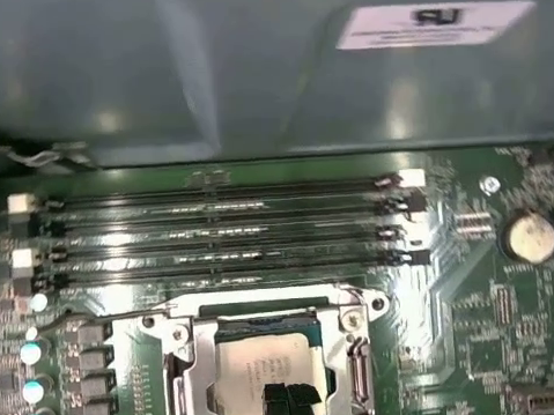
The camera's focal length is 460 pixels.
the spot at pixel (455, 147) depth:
19.7 cm.
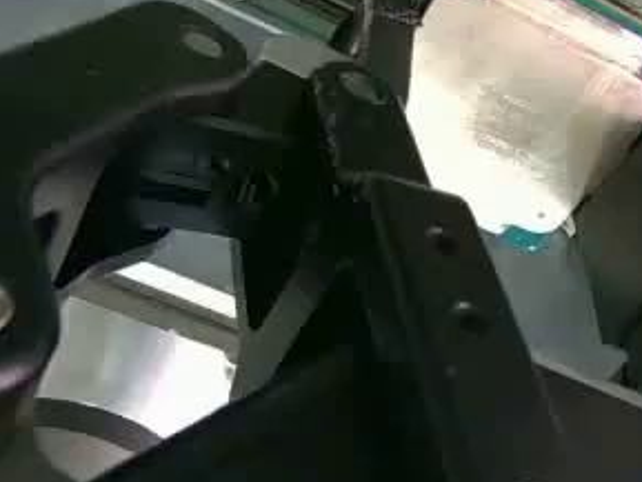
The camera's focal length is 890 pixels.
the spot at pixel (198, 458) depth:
6.7 cm.
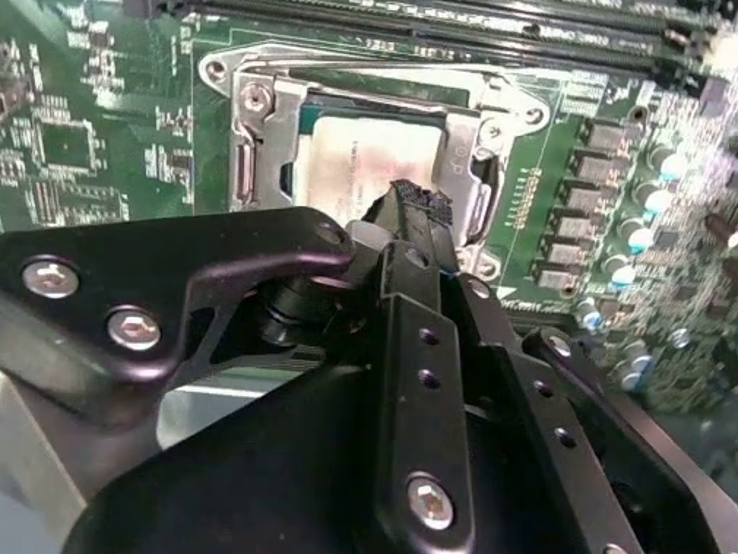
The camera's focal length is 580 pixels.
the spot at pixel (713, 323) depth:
22.0 cm.
